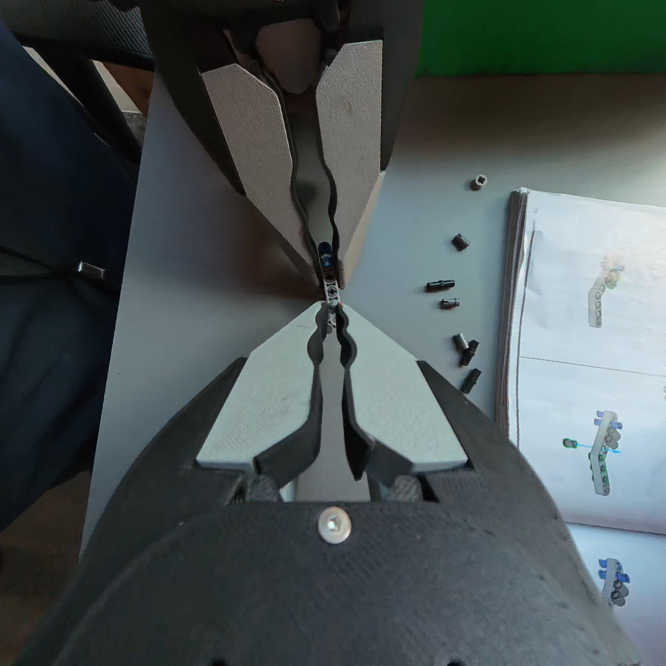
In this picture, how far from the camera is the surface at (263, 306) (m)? 0.174 m
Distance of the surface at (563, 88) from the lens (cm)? 18.2 cm
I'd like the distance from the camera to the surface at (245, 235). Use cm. 17.6 cm
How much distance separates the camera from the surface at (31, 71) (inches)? 6.8 in
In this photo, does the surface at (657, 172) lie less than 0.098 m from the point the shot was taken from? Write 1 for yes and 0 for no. 0
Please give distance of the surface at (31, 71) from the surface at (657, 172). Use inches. 15.8 in
